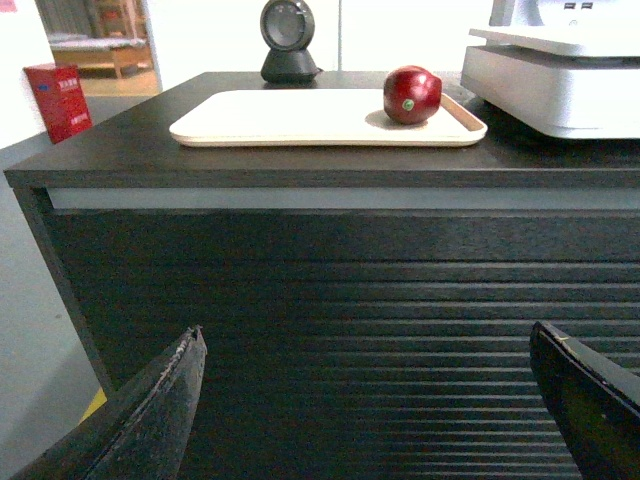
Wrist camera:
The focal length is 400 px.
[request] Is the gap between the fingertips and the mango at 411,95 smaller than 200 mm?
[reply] No
